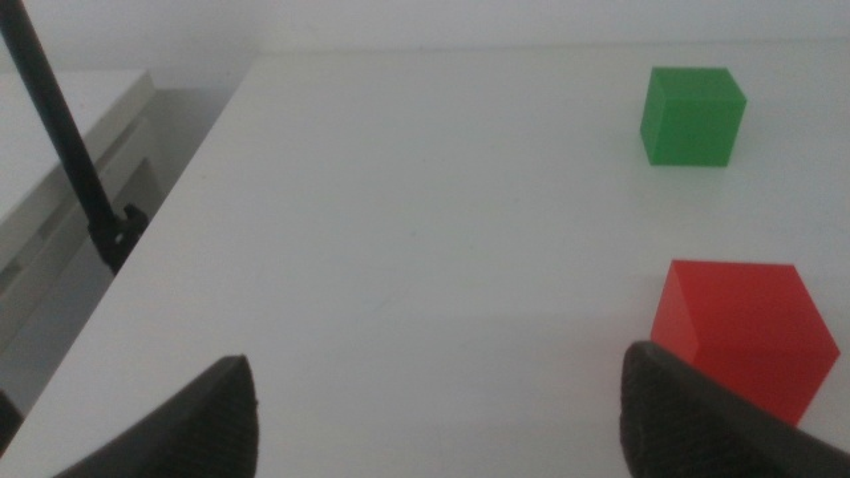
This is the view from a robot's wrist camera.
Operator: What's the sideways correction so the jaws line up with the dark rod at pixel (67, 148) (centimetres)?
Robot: 21.9 centimeters left
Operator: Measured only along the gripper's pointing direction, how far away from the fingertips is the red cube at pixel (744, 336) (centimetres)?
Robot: approx. 9.2 centimeters
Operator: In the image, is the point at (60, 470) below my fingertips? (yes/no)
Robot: yes
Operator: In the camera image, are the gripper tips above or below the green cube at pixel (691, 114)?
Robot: below
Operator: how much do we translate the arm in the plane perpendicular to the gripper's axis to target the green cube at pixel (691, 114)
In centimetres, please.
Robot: 16.8 centimeters right, 0.1 centimeters up
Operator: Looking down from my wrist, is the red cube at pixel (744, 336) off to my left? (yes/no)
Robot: no
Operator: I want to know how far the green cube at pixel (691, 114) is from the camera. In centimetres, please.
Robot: approx. 38.9 centimeters
